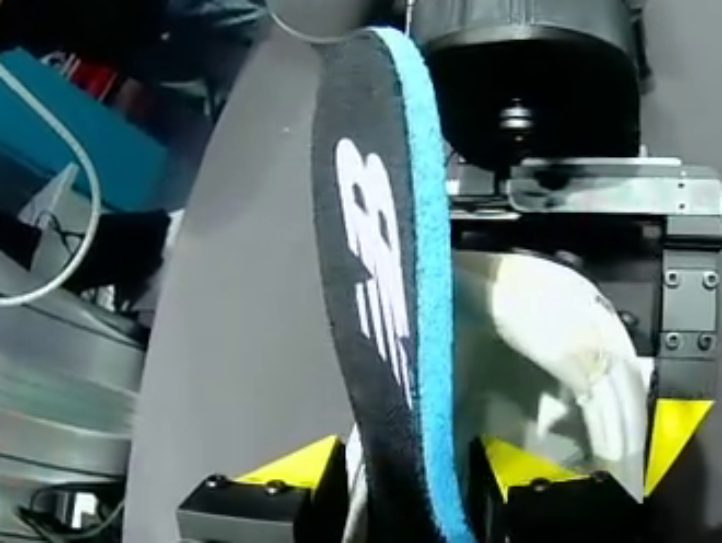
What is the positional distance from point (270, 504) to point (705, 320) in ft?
0.450

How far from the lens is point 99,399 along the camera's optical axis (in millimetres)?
580

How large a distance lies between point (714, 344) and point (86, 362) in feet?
2.349

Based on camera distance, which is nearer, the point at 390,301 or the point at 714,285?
the point at 390,301

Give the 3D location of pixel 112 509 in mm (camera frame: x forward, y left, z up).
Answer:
(687, 469, -431)

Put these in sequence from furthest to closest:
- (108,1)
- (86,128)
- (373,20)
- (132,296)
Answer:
(86,128) > (108,1) > (132,296) > (373,20)

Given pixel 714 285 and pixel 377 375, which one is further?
pixel 714 285

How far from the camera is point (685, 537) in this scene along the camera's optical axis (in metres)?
0.125

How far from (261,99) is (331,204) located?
362mm

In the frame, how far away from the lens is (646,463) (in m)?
0.121

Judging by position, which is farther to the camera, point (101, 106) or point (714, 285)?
point (101, 106)

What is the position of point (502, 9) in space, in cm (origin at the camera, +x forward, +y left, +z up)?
(9.2, -3.1, 6.1)

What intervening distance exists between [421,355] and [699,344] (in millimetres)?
108

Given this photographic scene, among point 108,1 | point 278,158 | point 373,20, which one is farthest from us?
point 108,1

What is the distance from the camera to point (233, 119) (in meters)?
0.441

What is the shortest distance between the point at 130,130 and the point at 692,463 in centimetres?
289.8

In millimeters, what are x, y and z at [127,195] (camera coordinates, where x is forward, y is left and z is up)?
(2403, 1342, 426)

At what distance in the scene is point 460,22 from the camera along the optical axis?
0.097 m

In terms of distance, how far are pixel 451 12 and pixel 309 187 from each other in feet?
0.762

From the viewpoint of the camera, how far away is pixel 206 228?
38.6 cm

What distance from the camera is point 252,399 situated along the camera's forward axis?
0.281 meters

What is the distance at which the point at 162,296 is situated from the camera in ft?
1.284

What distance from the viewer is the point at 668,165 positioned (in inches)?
4.83
